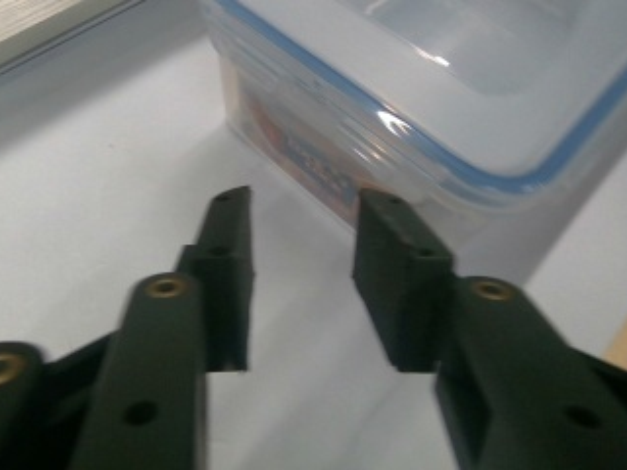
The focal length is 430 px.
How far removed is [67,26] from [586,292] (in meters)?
0.252

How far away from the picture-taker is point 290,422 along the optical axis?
136 millimetres

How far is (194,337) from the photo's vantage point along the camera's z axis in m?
0.064

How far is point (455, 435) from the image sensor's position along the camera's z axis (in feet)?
0.241

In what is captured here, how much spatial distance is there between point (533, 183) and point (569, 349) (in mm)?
51

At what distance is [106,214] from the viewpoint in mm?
160

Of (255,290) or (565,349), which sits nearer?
(565,349)

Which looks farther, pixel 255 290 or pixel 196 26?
pixel 196 26

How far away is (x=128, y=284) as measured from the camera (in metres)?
0.149

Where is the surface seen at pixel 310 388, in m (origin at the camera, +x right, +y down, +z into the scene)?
(-0.001, 0.051, 0.141)

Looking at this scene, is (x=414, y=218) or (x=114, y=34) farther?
(x=114, y=34)

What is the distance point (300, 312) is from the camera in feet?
0.500

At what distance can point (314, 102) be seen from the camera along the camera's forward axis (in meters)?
0.126

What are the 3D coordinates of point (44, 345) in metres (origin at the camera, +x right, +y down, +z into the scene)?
(-0.091, 0.038, 0.136)

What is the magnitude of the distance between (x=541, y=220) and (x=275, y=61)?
5.04 inches

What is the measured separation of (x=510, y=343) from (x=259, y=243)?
0.357ft

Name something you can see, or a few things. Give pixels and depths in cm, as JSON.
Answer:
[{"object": "box corner close ahead", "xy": [449, 118], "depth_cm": 11.3}]

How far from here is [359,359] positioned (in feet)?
0.484
